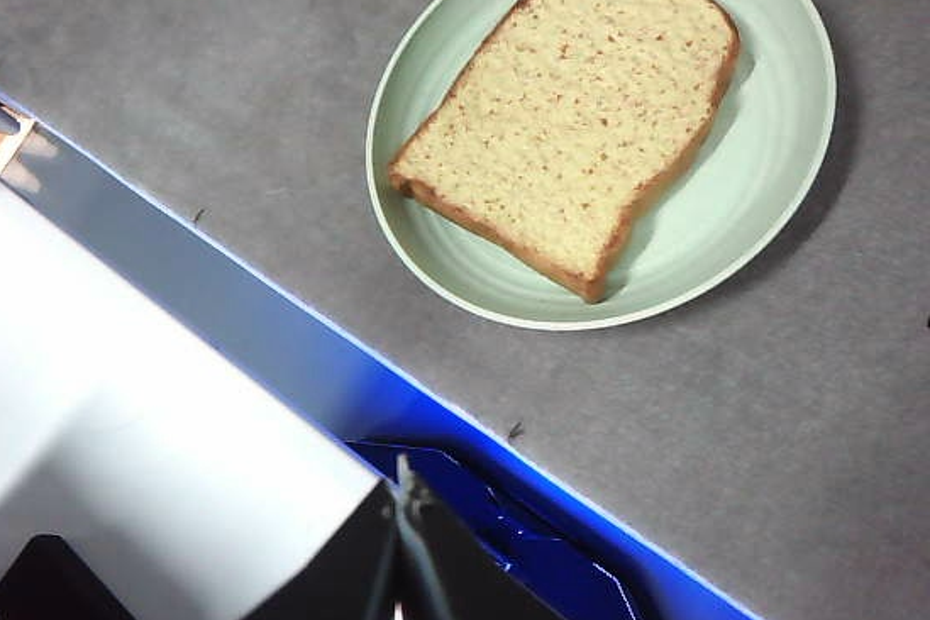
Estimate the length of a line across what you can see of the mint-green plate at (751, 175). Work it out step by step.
Real size ≈ 19.5 cm
Edges: (368, 138), (827, 138)
Apparent size = 827 − 368 = 459 px
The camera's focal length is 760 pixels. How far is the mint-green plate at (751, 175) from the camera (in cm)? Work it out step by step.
Distance from the camera = focal length × real size / apparent size = 760 × 19.5 / 459 = 32.3 cm
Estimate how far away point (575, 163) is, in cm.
33.1
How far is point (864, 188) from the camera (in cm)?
30.7
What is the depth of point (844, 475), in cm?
28.4
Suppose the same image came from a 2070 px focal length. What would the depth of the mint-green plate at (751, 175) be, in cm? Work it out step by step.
Distance from the camera = focal length × real size / apparent size = 2070 × 19.5 / 459 = 87.9 cm
